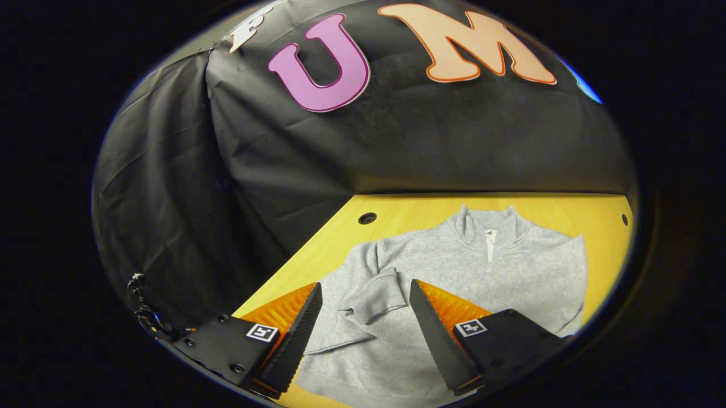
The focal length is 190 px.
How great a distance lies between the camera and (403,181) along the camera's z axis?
49.3 cm

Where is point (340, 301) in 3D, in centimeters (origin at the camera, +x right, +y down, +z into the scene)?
(-4.0, 17.8, 27.2)

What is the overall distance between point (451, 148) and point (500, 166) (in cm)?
13.5

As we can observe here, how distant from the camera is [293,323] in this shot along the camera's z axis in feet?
0.263

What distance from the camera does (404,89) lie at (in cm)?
31.7

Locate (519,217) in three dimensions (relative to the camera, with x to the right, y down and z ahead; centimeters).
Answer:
(31.8, 1.9, 27.0)

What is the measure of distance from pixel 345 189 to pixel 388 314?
46.9cm

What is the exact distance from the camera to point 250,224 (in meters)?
0.754

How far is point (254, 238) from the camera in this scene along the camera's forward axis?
775 mm

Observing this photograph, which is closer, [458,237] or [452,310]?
[452,310]

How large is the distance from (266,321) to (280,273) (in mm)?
362

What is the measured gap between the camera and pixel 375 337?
206mm

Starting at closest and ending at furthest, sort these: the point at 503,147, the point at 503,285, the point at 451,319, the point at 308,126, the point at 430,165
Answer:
1. the point at 451,319
2. the point at 503,285
3. the point at 503,147
4. the point at 430,165
5. the point at 308,126

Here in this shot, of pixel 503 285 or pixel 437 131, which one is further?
pixel 437 131

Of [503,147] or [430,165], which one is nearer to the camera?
[503,147]

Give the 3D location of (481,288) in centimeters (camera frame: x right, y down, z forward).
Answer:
(17.3, 13.2, 20.2)

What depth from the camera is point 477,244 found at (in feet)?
0.924

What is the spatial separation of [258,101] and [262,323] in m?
0.695

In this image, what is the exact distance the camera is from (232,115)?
1.657ft

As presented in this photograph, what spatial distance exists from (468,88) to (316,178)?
544 millimetres

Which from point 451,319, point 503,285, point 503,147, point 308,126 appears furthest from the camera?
point 308,126

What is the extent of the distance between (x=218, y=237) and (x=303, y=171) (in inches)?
20.34

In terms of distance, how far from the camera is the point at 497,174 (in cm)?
35.0
